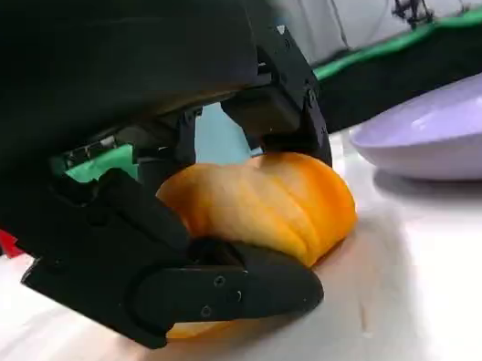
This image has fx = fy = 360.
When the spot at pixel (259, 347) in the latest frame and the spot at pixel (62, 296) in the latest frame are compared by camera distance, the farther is the spot at pixel (259, 347) in the latest frame.
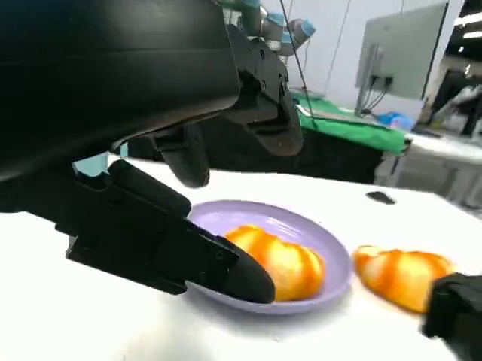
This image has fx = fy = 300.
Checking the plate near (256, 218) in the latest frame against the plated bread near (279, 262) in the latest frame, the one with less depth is the plated bread.
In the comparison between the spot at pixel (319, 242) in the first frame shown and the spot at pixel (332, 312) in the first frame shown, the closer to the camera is the spot at pixel (332, 312) in the first frame shown.
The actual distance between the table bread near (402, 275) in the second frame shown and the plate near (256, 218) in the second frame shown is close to nineteen centimetres.
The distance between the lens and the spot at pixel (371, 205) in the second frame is fifty-six centimetres.
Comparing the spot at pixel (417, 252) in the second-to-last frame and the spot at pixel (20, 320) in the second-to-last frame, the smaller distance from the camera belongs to the spot at pixel (417, 252) in the second-to-last frame.
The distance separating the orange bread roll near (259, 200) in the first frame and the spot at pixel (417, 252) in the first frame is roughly five centimetres.
